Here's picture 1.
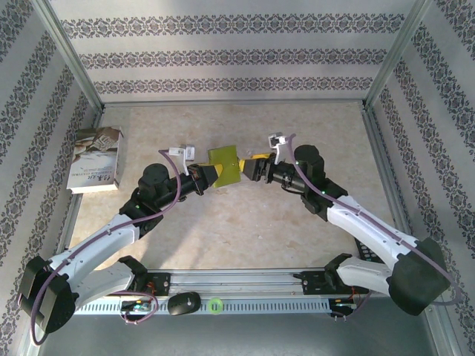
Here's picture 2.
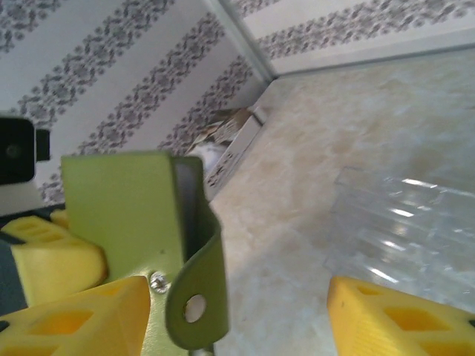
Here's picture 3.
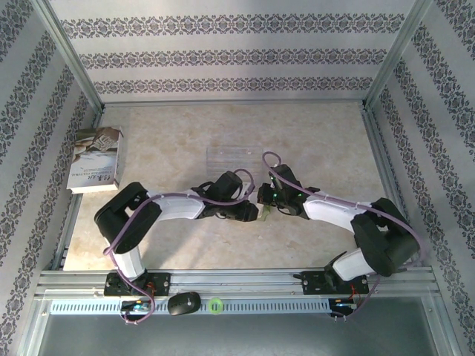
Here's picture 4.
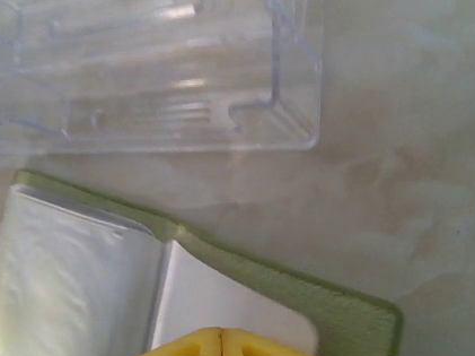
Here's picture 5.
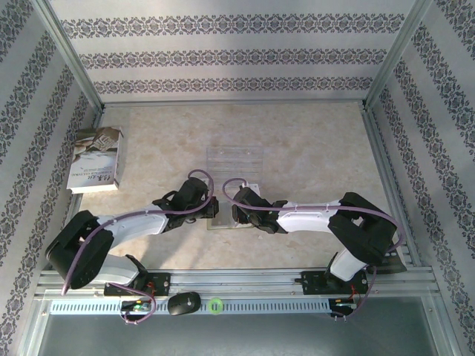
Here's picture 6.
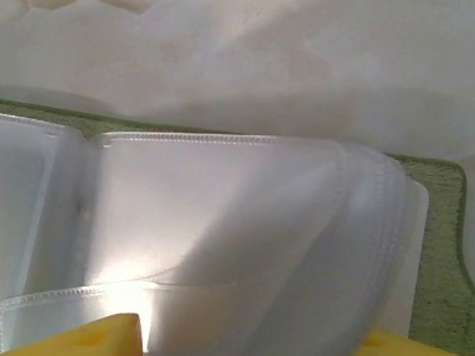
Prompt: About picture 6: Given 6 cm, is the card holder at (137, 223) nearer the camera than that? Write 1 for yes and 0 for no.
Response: 0

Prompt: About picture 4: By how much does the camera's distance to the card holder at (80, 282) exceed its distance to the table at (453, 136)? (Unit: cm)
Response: ~5.0 cm

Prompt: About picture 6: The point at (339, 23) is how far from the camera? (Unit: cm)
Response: ~11.0 cm

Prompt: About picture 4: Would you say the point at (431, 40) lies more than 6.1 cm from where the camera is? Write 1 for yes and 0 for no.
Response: 1

